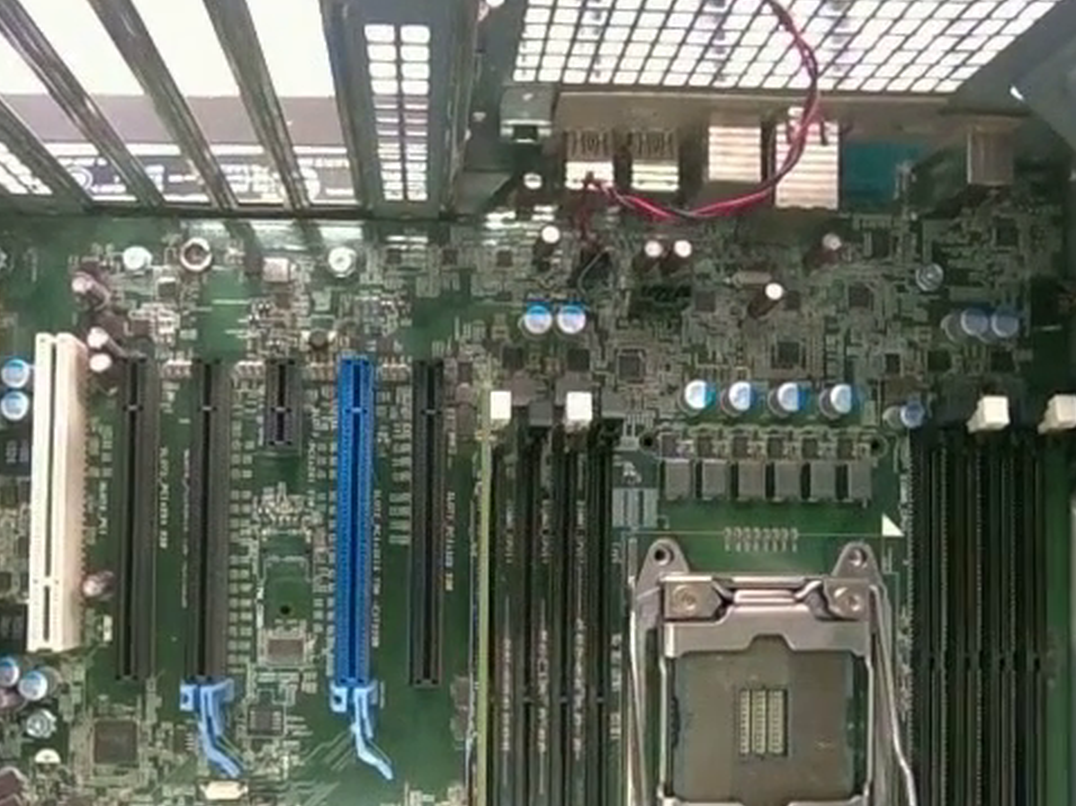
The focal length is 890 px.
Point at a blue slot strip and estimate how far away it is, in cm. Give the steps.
Location: (354, 687)
Edges: (344, 356), (362, 759)
Apparent span = sqrt((362 - 344)^2 + (759 - 356)^2) = 403 px
True span: about 11.1 cm
Depth = focal length * true span / apparent span = 890 * 11.1 / 403 = 24.5 cm
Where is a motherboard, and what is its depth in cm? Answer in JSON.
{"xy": [633, 541], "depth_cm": 25.5}
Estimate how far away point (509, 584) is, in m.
0.253
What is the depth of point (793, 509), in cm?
25.7
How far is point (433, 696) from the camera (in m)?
0.254
